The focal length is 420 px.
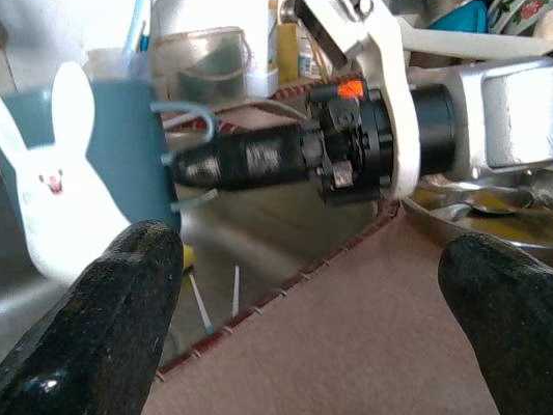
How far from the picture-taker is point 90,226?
19.7 cm

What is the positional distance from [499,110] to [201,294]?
0.363m

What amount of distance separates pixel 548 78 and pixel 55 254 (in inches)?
9.67

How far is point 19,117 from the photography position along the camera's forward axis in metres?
0.186

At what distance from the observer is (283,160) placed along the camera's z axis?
0.658ft

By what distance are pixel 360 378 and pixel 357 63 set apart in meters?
0.147

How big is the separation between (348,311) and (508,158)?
0.109 meters

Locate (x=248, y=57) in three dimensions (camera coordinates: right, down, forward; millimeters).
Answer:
(-40, -211, 590)

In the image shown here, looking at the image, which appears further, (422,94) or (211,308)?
(211,308)

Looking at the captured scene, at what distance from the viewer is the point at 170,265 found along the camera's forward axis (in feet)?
0.300

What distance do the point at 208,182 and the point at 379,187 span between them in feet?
0.278

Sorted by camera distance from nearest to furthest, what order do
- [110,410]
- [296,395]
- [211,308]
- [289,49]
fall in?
[110,410]
[296,395]
[211,308]
[289,49]

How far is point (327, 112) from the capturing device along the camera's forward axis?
7.81 inches

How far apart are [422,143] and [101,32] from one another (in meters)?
0.459

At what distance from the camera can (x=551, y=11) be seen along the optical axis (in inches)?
26.65

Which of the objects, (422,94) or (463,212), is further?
(463,212)

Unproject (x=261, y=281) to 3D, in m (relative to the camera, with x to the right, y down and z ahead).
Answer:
(-0.018, 0.086, 0.480)

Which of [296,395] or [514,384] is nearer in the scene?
[514,384]

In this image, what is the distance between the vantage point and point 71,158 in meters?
0.190

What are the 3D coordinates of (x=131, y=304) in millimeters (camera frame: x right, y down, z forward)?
(-25, 16, 70)

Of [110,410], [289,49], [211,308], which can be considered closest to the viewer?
[110,410]

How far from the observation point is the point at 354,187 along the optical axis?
204 millimetres

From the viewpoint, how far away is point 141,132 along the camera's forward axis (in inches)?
8.08
